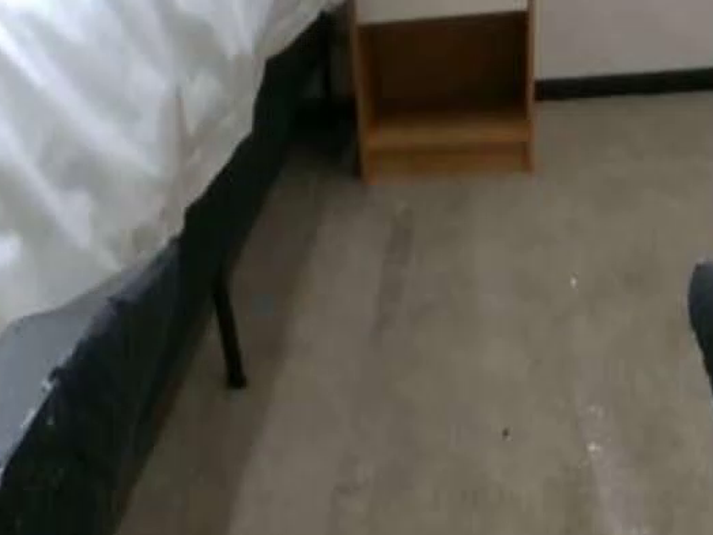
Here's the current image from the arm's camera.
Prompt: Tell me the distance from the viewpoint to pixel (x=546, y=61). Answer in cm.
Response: approximately 181.5 cm

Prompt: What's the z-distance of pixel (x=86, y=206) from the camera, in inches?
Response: approximately 19.6 in

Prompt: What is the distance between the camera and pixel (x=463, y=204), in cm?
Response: approximately 144.4 cm

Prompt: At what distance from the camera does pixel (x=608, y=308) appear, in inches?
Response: approximately 43.7 in

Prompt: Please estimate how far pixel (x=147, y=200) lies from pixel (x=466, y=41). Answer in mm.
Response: approximately 1331 mm

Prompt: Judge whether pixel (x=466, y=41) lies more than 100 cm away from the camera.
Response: yes

